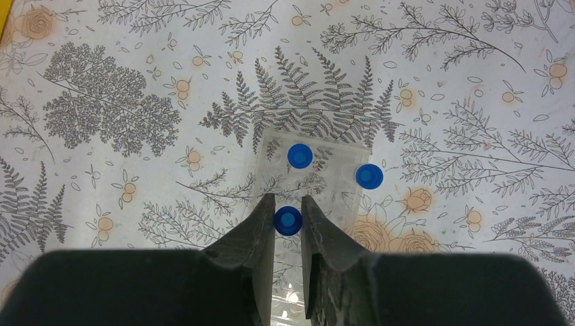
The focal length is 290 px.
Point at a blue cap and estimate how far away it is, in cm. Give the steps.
Position in the image: (300, 155)
Opposite edges: (287, 155), (312, 155)
Size in the image = 312 - 287 = 25 px
Actual size: about 1.3 cm
Distance = focal length * actual size / size in the image = 290 * 1.3 / 25 = 15.1 cm
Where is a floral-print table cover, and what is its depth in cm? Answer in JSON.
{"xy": [148, 84], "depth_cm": 24.4}
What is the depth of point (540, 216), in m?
0.22
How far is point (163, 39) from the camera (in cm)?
24.5
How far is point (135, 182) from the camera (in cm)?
24.3
